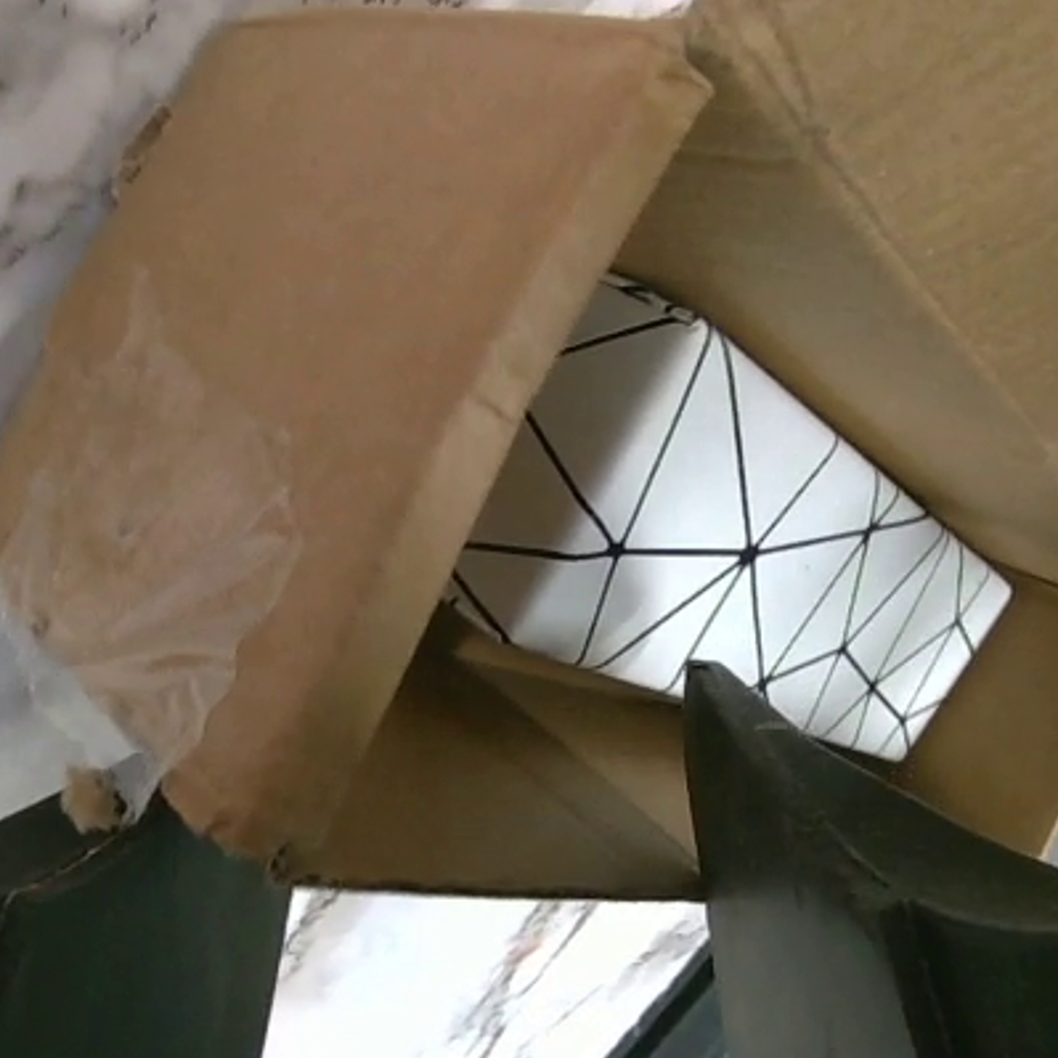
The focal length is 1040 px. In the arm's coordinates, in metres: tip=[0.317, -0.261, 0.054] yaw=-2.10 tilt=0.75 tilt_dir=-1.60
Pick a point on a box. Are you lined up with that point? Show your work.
Box: pixel (348, 261)
Where the gripper would land, going straight down: (495, 681)
Gap right in the picture ≈ -0.026 m
Gap up in the picture ≈ 0.069 m
Picture right, in the arm's axes = (cos(yaw), sin(yaw)) = (cos(-2.10), sin(-2.10)) = (-0.505, -0.863)
Picture up, in the arm's axes = (-sin(yaw), cos(yaw)) = (0.863, -0.505)
Move = gap right * picture right + gap up * picture up = -0.026 * (-0.505, -0.863) + 0.069 * (0.863, -0.505) = (0.073, -0.012) m
New position = tip + move = (0.317, -0.261) + (0.073, -0.012) = (0.390, -0.273) m
Distance to move = sqrt(0.073^2 + (-0.012)^2) = 0.074 m
Lined up (within 0.02 m)? 0.074 >= 0.02, so no
